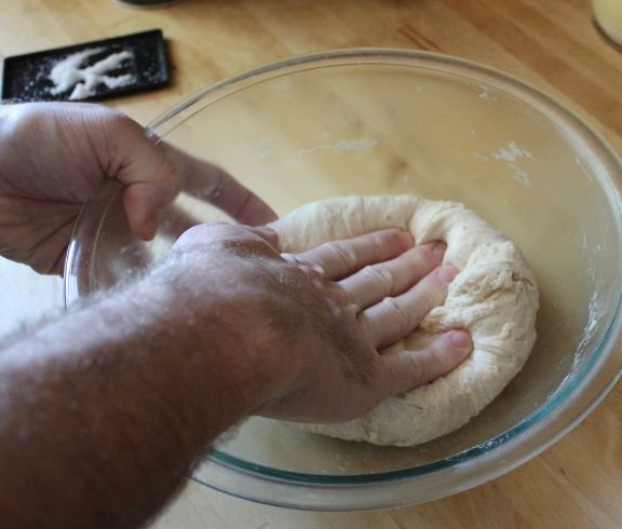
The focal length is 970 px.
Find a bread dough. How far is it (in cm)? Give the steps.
Pixel: (465, 306)
Edge pixels: (392, 198), (476, 414)
Size in the image = sqrt((476 - 392)^2 + (414 - 198)^2) = 232 px
Actual size: about 16.0 cm
Distance from the camera = focal length * actual size / size in the image = 970 * 16.0 / 232 = 66.9 cm
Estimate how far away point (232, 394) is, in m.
0.483
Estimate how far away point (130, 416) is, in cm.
45.5
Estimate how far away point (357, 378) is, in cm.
55.7
